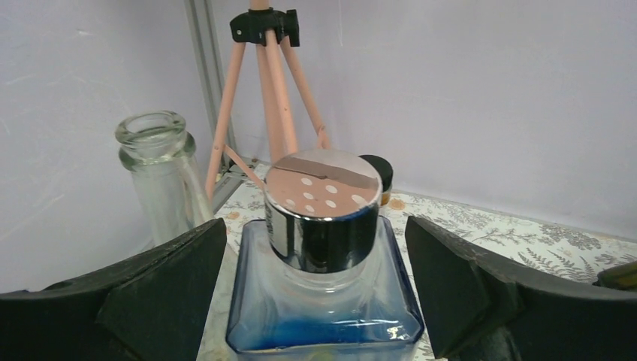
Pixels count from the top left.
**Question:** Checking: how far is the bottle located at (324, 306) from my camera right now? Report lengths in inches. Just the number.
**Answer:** 3.8

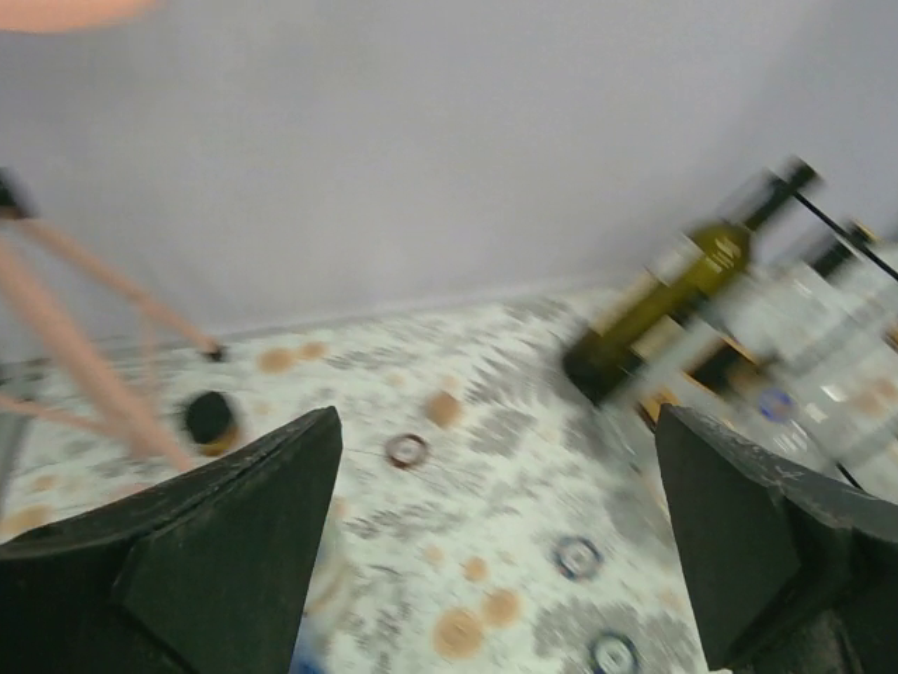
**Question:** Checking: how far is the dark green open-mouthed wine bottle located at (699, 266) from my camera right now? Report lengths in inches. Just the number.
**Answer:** 21.7

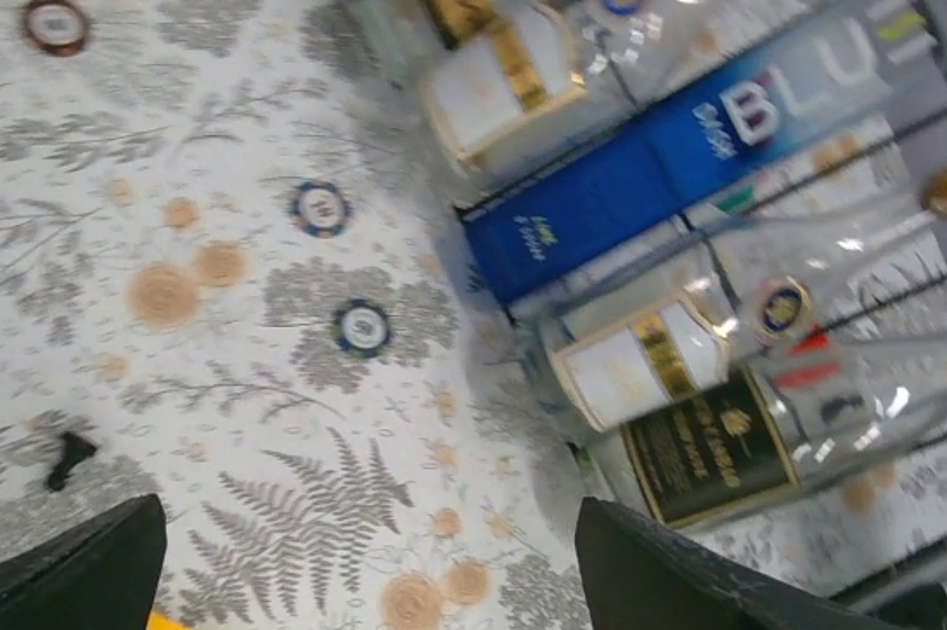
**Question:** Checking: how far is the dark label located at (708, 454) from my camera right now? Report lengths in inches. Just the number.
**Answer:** 16.6

